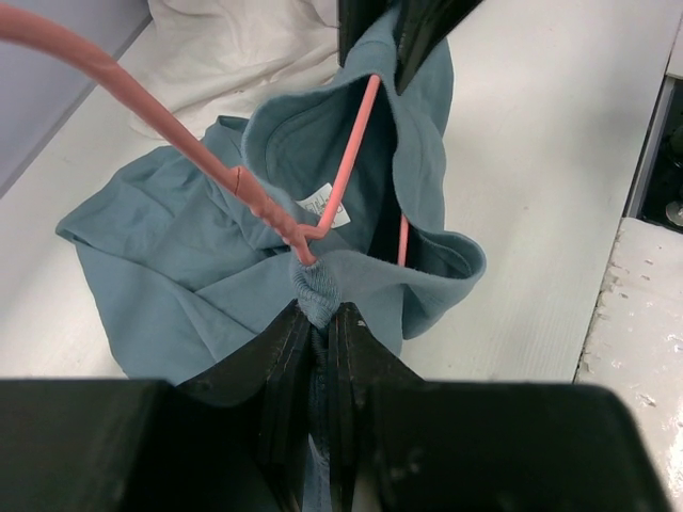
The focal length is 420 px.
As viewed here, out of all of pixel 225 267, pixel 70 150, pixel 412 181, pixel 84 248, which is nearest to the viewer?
pixel 412 181

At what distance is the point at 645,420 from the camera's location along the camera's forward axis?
14.31 inches

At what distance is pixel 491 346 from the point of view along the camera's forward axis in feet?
1.32

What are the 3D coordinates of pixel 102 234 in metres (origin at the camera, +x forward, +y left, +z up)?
(0.484, 0.274, 0.033)

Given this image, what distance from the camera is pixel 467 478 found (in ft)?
0.10

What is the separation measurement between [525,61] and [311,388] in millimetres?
560

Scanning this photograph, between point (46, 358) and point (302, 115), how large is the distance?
426 mm

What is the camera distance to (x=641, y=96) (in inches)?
19.21

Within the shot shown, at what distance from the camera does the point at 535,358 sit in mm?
394

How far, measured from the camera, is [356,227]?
224 millimetres

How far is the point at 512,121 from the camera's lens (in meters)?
0.49

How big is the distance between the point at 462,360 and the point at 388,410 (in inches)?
15.53

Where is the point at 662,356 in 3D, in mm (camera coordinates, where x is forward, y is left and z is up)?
(381, -300, -87)

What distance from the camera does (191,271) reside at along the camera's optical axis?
433 mm

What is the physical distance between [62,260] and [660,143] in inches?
27.70

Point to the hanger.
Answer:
(348, 161)

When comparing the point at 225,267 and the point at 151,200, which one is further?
the point at 151,200

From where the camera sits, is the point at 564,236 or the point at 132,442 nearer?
the point at 132,442
